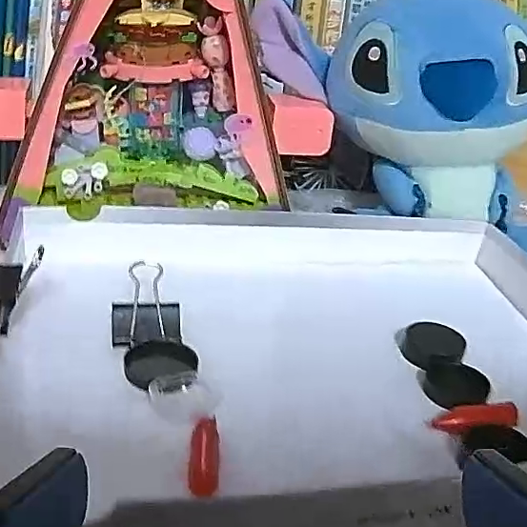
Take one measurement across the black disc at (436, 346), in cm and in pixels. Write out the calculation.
Actual span ≈ 3.4 cm
Opposite edges: (399, 346), (465, 346)
Span in the image = 465 - 399 = 66 px
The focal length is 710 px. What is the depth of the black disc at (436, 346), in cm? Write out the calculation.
Distance = focal length · actual span / span in the image = 710 · 3.4 / 66 = 36.6 cm
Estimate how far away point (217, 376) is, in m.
0.316
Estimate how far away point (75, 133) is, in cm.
40.4
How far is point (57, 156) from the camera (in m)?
0.402
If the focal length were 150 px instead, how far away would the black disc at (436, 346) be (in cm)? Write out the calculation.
Distance = focal length · actual span / span in the image = 150 · 3.4 / 66 = 7.7 cm
